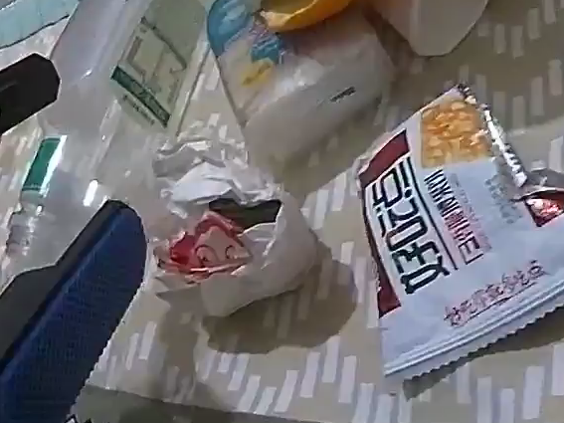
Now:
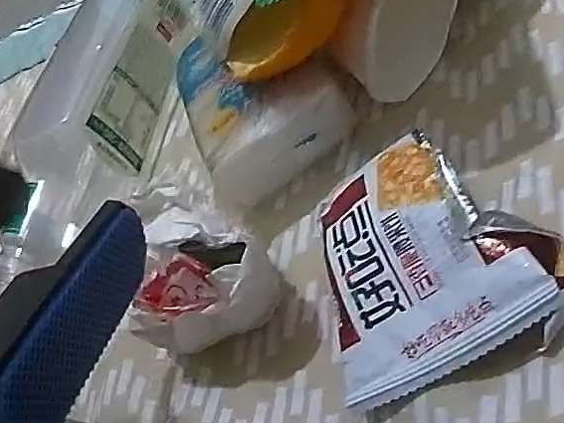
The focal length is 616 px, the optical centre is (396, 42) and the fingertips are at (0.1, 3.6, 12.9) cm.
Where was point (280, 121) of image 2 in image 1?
[316, 73]
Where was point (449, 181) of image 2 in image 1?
[495, 138]
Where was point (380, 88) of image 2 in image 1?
[422, 39]
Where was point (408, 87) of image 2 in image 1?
[451, 39]
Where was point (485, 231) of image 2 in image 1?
[537, 191]
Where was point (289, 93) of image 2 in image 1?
[327, 43]
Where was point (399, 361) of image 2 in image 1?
[441, 328]
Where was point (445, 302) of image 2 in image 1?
[492, 266]
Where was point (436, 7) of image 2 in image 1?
out of view
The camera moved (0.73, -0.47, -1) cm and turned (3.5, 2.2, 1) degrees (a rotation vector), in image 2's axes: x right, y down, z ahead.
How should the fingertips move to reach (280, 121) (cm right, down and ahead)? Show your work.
Match in image 1: (316, 73)
Lens distortion: too large to triangulate
Depth by eye ≈ 23.3 cm
Right of the camera ≈ -4.5 cm
Down from the camera ≈ 3.1 cm
Offset = (right, down, depth) − fingertips = (-4.5, 3.1, 23.3) − (0.1, 3.6, 12.9) = (-4.6, -0.5, 10.4) cm
Is that point where the fingertips would close? no
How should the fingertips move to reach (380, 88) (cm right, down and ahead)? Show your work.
Match in image 1: (422, 39)
Lens distortion: small
Without the rotation = (422, 39) rotated by (-3.5, -2.2, -1) degrees = (399, 76)
Shift in x = 399 − 380 = 19 px
Pixels from centre = 399 − 396 = 3 px
Depth = (focal length × move right − pixels from centre × move ahead) ÷ shift = (616 × 0.73 − 3 × (-1)) ÷ 19 = (449.68 − (-3)) ÷ 19 = 452.68 ÷ 19 = 23.8 cm
Right of the camera = (x − centre x) × depth ÷ focal length = (380 − 396) × 23.8 ÷ 616 = -0.6 cm
Down from the camera = (y − centre y) × depth ÷ focal length = (88 − 42) × 23.8 ÷ 616 = 1.8 cm
Offset = (right, down, depth) − fingertips = (-0.6, 1.8, 23.8) − (0.1, 3.6, 12.9) = (-0.7, -1.8, 10.9) cm
Is that point where the fingertips would close? no
